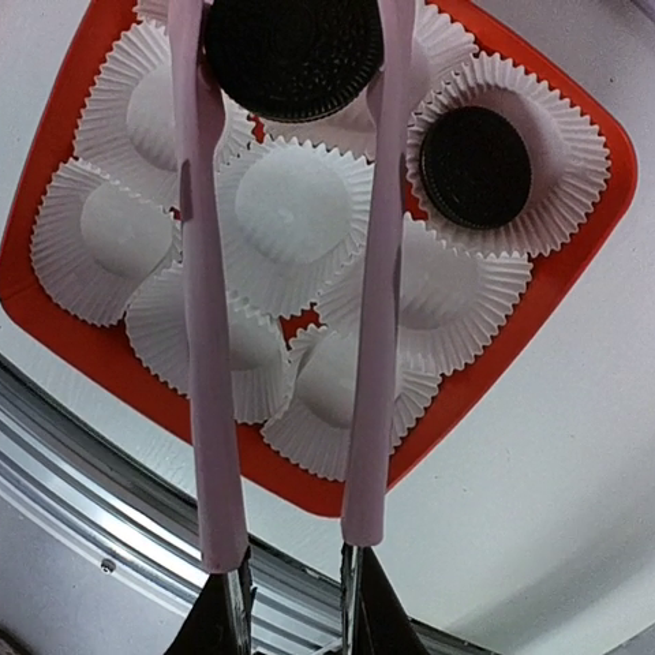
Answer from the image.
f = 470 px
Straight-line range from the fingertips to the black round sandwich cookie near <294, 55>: 12 centimetres.
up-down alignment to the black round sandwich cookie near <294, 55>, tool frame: 10 centimetres up.
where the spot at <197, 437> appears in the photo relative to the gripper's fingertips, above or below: Above.
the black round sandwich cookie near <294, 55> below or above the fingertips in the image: Above.
